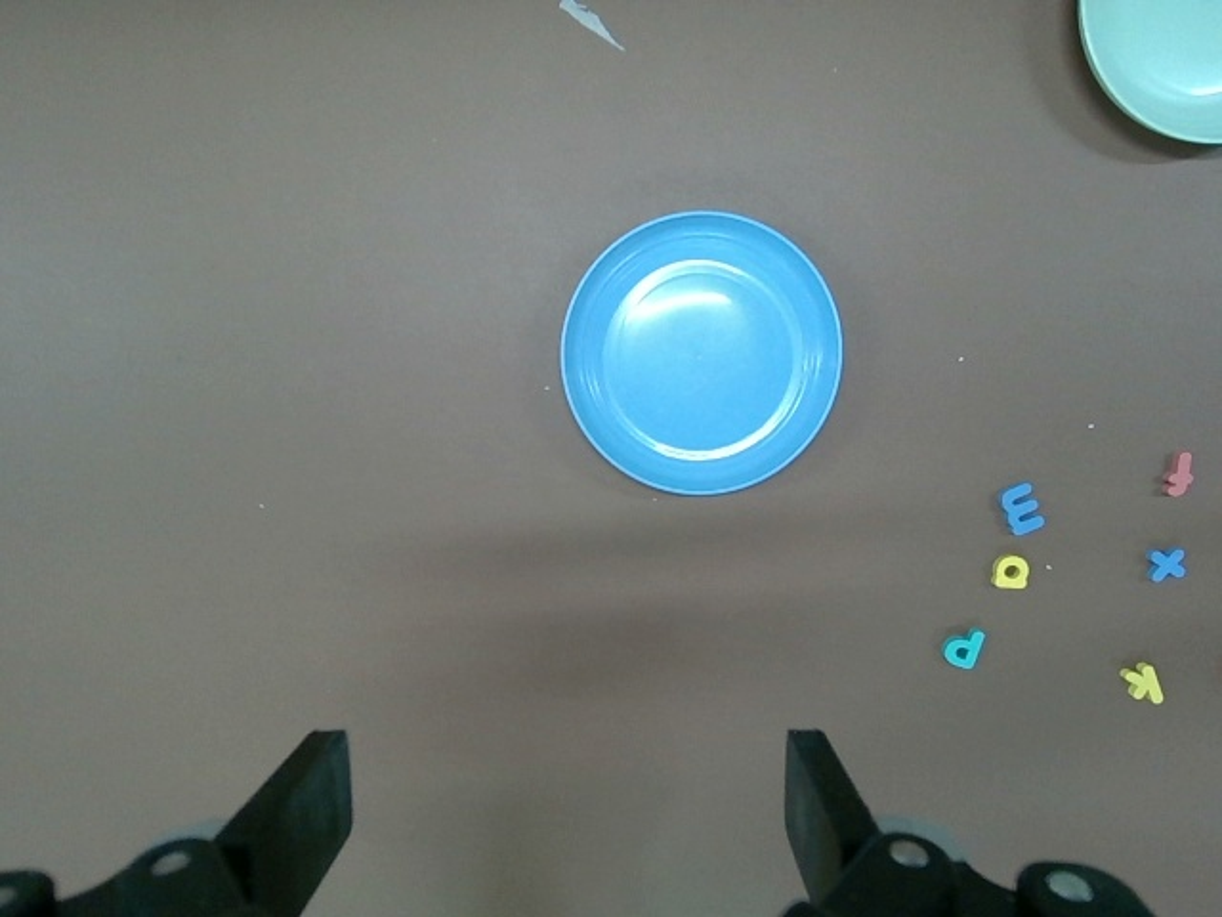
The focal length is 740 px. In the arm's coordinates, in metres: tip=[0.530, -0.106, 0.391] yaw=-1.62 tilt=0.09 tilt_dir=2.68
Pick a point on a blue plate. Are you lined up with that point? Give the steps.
Blue plate: pixel (701, 344)
Going straight down, the gripper lands at: (621, 464)
Offset right in the picture ≈ 0.059 m
Offset up in the picture ≈ 0.085 m
Picture right, in the arm's axes = (cos(yaw), sin(yaw)) = (cos(-1.62), sin(-1.62)) = (-0.049, -0.999)
Picture up, in the arm's axes = (-sin(yaw), cos(yaw)) = (0.999, -0.049)
Move = offset right × picture right + offset up × picture up = 0.059 × (-0.049, -0.999) + 0.085 × (0.999, -0.049) = (0.082, -0.063) m
Goal = tip + move = (0.530, -0.106) + (0.082, -0.063) = (0.612, -0.169) m
Length of the move = √(0.082² + (-0.063)²) = 0.103 m
Lined up (within 0.02 m)? 0.103 ≥ 0.02, so no
